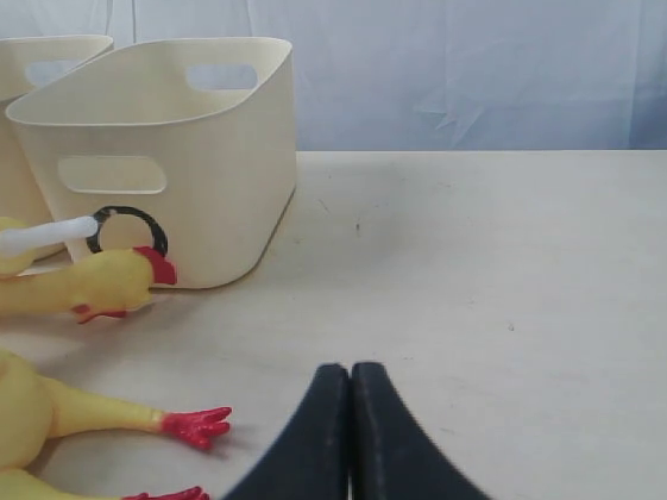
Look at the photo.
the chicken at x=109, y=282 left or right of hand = Left
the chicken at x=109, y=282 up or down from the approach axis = Down
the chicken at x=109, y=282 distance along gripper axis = 10.8 inches
